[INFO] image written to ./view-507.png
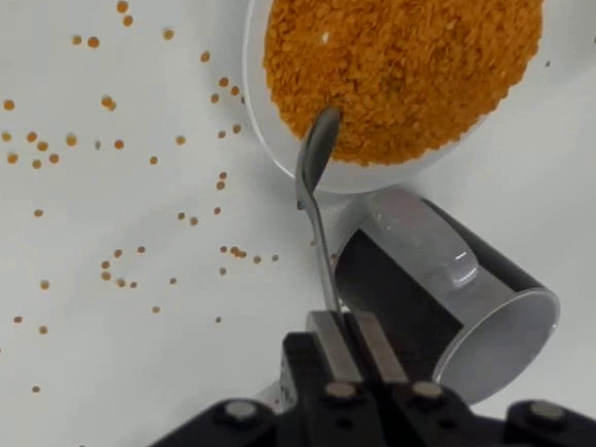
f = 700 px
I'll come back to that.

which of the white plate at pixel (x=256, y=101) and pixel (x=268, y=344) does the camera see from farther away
Pixel (x=268, y=344)
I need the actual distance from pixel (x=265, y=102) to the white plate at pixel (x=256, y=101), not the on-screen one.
11mm
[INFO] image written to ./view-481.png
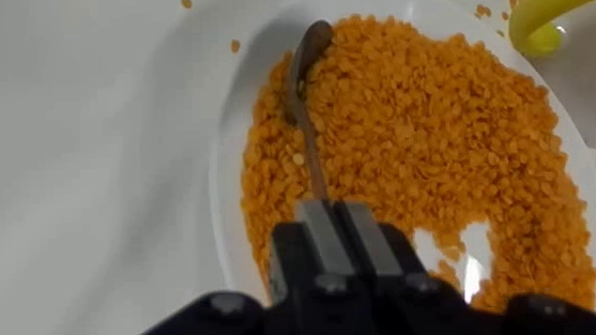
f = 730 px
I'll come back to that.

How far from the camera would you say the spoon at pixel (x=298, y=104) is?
243mm
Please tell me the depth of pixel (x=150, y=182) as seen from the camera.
221mm
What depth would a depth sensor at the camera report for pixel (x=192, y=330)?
112mm
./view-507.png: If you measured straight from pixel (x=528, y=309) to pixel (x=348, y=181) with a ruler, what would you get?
129mm
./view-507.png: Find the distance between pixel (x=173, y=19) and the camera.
294mm
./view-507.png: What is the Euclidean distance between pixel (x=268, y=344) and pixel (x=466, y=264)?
146mm
